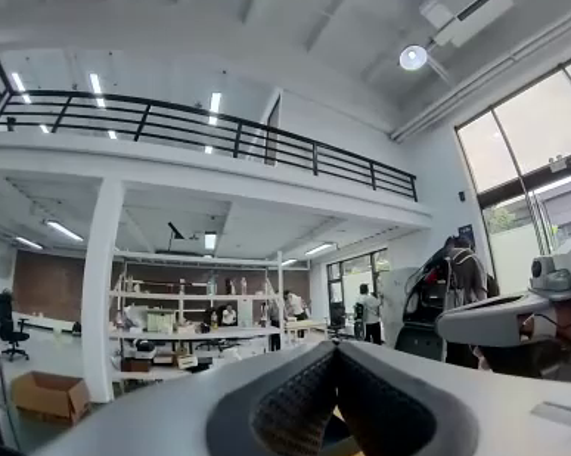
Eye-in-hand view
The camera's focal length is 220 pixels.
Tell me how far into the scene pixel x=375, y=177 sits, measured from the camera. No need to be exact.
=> Around 3.92 m
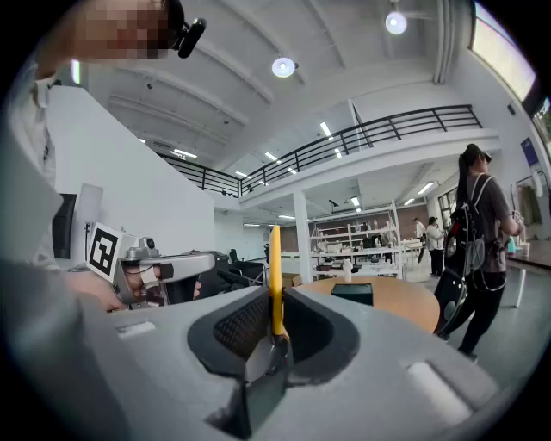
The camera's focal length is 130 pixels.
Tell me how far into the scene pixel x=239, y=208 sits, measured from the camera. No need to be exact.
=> Around 4.42 m
